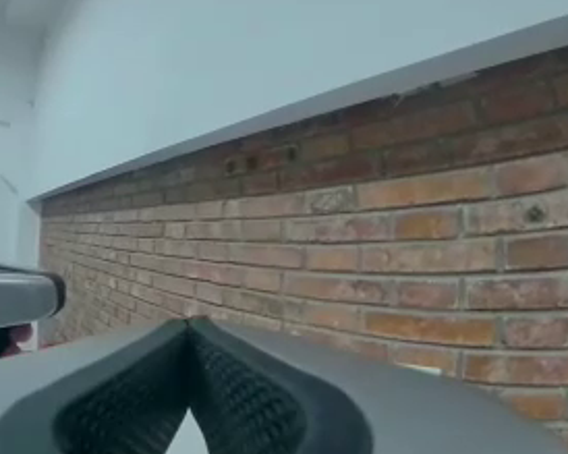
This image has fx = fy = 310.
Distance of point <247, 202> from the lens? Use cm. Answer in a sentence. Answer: It's 80.0 centimetres away.
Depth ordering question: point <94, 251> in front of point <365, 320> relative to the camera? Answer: no
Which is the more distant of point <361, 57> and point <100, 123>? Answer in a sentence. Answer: My answer is point <100, 123>.
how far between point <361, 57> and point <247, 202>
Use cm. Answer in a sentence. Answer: The distance is about 44.8 centimetres.
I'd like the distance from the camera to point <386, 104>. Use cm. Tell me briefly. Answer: 59.2 centimetres, roughly.
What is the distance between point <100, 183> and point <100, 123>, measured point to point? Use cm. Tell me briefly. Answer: Close to 40.2 centimetres.
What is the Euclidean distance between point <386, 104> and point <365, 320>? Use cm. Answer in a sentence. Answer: It comes to 40.9 centimetres.
